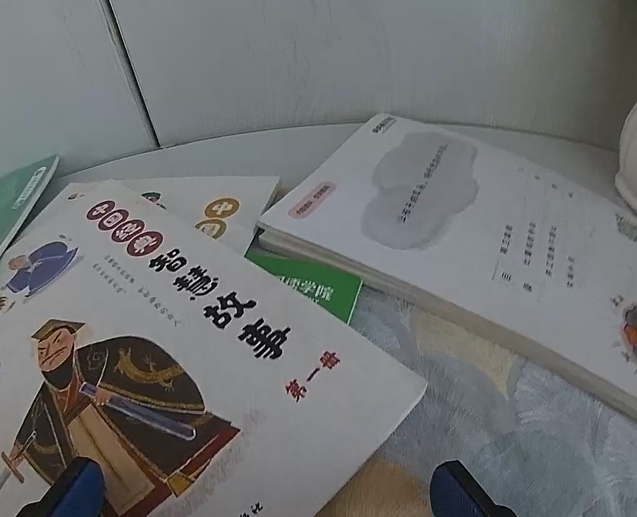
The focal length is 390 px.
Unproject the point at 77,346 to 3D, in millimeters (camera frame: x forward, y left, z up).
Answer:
(124, 92, -30)

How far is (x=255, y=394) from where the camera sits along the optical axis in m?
0.111

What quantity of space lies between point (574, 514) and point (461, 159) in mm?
196

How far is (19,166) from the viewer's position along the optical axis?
9.69 inches

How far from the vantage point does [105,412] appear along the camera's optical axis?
0.104 m

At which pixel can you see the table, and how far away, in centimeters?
(543, 441), 11.0 centimeters

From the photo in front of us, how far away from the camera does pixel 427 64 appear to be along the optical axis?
0.794ft

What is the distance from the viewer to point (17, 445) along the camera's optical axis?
93mm

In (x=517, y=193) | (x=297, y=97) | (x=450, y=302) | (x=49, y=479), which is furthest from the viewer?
(x=297, y=97)

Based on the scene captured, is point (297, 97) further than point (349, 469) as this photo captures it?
Yes

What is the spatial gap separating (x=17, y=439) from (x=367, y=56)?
11.14 inches

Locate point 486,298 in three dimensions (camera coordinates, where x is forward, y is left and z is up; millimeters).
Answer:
(148, -69, -13)

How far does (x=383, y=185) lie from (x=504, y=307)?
89 mm

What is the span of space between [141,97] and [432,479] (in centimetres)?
27.8

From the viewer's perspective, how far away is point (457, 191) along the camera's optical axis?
0.199 metres

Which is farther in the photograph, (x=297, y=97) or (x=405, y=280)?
(x=297, y=97)

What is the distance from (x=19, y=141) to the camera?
23.1 cm

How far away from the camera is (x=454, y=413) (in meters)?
0.119
